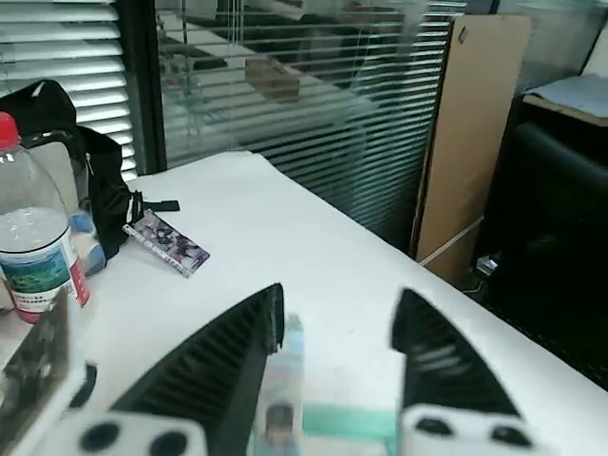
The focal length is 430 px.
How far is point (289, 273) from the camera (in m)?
0.528
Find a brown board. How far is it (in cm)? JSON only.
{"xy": [472, 143], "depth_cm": 114.4}
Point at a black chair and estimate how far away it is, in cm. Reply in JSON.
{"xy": [560, 228], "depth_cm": 53.1}
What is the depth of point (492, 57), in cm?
104.5
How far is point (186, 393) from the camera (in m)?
0.087
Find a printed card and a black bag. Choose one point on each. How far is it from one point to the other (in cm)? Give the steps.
Printed card: pixel (167, 243), depth: about 52.1 cm
Black bag: pixel (91, 161), depth: about 44.8 cm
Offset in the image plane: about 10.3 cm
Depth offset = 52.1 - 44.8 = 7.3 cm
Total distance = sqrt(offset in the image plane^2 + depth offset^2) = sqrt(10.3^2 + 7.3^2) = 12.6 cm
